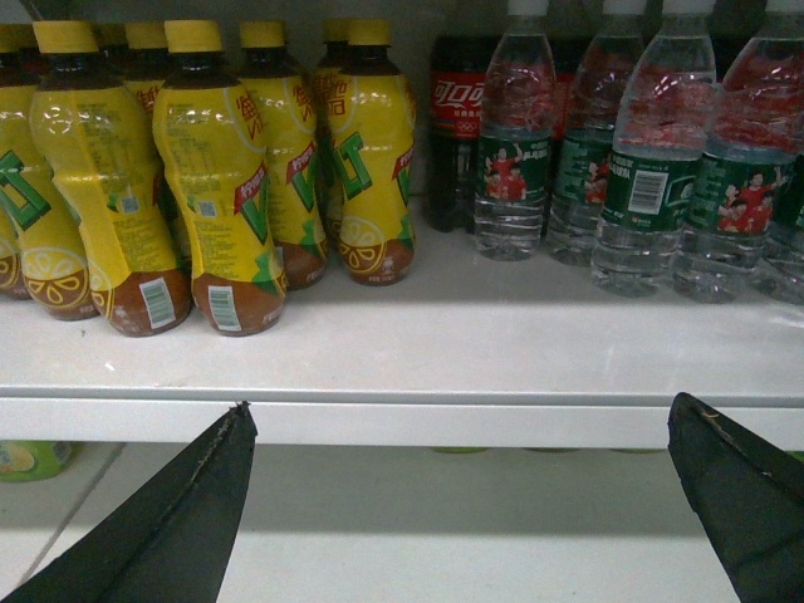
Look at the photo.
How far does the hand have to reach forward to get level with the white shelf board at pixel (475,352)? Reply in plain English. Along the gripper's pointing direction, the white shelf board at pixel (475,352) lies ahead of the fingertips by 22 centimetres.
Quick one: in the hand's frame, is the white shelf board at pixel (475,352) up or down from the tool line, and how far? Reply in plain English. The up/down offset of the white shelf board at pixel (475,352) from the tool axis, in the end effector's frame, is 14 centimetres down.
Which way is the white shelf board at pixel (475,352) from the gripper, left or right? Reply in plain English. To line up with the white shelf board at pixel (475,352), the gripper must shift right.
